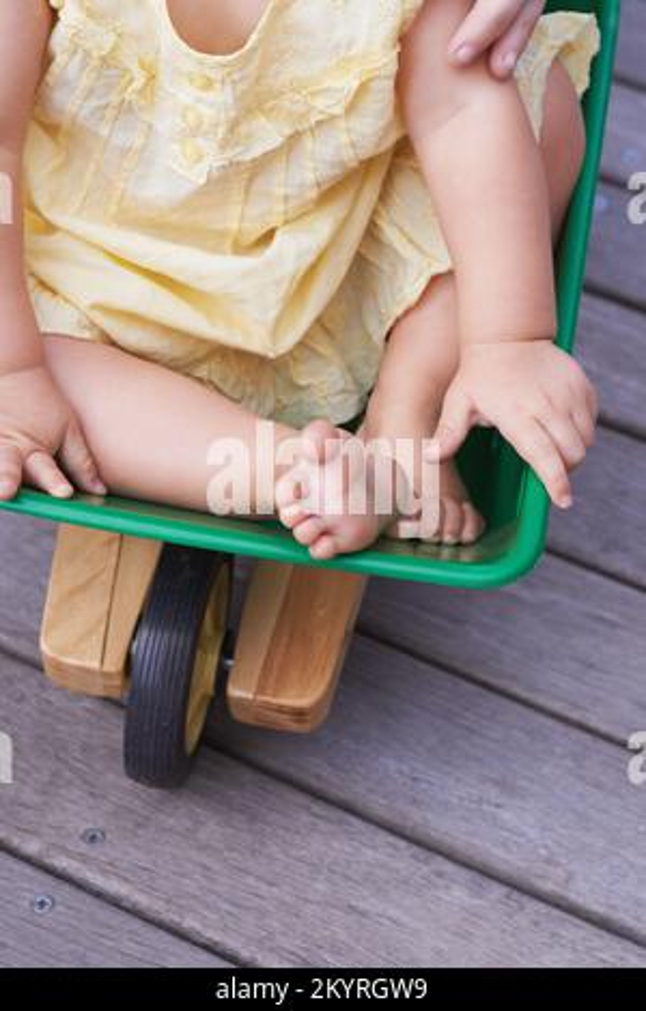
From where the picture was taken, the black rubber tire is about 1.51m away.
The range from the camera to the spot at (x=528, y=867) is 1.58m.
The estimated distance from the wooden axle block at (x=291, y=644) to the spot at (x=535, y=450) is 0.23m.
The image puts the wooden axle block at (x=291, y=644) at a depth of 1.57m.
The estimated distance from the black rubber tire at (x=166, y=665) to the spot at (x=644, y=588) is 0.38m.
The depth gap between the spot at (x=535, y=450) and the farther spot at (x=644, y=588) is 0.31m.
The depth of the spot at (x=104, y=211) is 1.54m.
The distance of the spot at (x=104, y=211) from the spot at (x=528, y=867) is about 0.47m.
